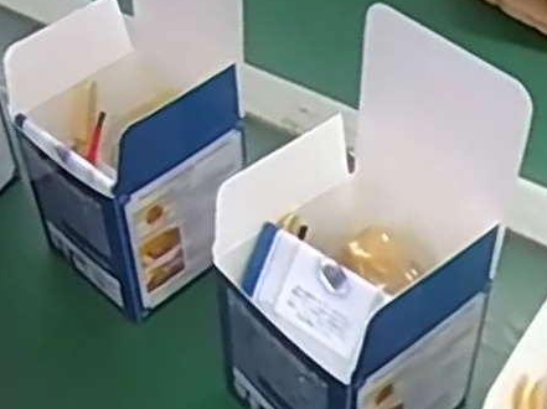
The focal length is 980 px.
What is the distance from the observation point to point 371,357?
0.363m

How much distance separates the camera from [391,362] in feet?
1.250

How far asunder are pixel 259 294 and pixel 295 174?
0.053 meters

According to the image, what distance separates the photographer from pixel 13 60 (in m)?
0.465

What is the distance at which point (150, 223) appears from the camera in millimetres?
465

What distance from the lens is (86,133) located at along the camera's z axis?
50.7 centimetres

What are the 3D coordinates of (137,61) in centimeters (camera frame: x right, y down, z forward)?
(-6.8, -7.1, 48.5)

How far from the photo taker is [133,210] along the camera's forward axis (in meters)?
0.451

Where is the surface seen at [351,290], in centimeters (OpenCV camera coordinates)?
(3.1, 3.5, 40.0)

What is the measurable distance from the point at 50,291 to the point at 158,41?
0.147m

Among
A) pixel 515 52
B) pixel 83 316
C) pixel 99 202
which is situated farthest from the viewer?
pixel 515 52

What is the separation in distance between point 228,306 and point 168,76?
0.128 metres

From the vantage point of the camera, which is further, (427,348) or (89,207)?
(89,207)

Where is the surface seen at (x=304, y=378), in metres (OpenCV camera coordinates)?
(0.012, 0.069, 0.394)

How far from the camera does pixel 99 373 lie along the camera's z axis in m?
0.487

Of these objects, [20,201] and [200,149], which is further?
[20,201]

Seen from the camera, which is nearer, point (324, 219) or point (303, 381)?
point (303, 381)

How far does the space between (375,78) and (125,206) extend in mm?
127

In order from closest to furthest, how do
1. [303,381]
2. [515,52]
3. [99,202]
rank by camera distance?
[303,381] → [99,202] → [515,52]

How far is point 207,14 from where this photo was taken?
0.449 metres

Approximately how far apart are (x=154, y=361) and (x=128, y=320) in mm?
30

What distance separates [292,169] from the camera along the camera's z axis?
1.360 feet

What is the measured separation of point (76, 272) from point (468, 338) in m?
0.210
